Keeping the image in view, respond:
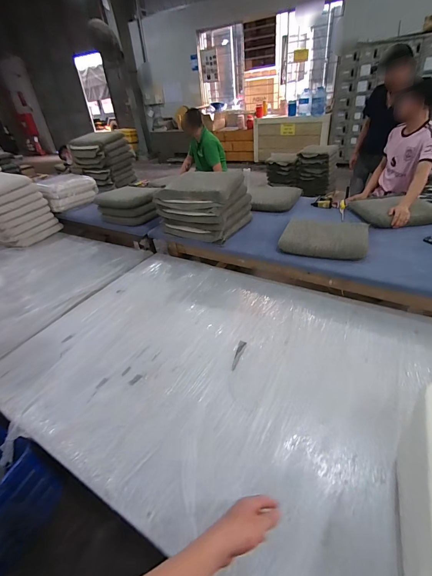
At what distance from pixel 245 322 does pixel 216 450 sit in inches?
23.29

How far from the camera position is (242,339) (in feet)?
4.112

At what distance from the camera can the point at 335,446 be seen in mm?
866

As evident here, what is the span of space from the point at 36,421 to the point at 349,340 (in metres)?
1.246

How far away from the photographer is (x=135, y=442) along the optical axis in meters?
0.953

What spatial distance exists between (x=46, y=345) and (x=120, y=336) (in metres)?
0.361

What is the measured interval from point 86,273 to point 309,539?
166.9 cm

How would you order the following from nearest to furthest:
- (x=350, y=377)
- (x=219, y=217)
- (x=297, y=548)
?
(x=297, y=548) → (x=350, y=377) → (x=219, y=217)

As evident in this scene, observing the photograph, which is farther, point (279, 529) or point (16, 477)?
point (16, 477)

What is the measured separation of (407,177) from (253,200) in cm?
105.0

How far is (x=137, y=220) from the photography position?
6.789ft

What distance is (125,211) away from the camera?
6.757 feet

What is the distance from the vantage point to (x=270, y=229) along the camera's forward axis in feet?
6.023

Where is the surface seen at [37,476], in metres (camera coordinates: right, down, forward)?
(-0.774, 0.817, 1.256)

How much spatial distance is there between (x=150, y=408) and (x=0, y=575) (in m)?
0.992

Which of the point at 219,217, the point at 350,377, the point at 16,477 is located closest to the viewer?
the point at 350,377

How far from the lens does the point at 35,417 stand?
105.4 cm

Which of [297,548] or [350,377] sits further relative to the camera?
[350,377]

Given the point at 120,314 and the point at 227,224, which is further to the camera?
the point at 227,224

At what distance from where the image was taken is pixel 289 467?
0.833 m

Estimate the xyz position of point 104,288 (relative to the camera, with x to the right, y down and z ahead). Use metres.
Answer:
(-0.663, 0.001, 1.717)

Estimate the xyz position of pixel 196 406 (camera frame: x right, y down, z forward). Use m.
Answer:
(-0.071, 0.424, 1.038)

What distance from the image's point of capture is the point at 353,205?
76.45 inches
